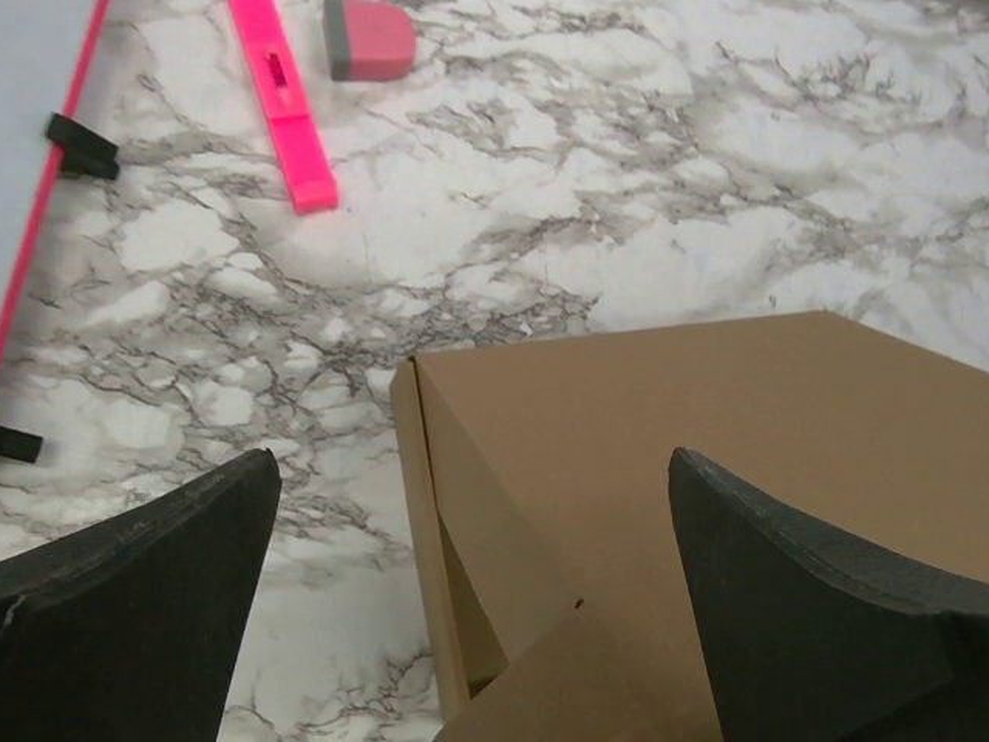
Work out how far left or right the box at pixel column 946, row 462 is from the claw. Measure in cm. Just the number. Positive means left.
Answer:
-18.0
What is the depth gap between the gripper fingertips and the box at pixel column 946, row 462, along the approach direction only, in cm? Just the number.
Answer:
5.8
